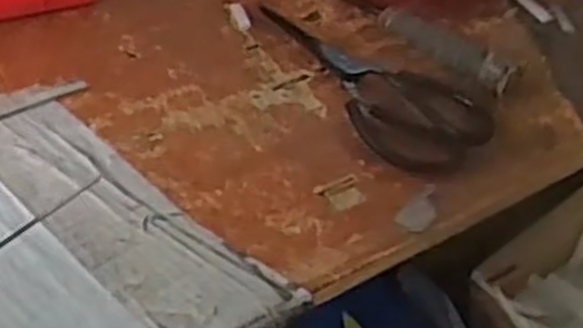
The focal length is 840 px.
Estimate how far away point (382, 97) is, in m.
0.67
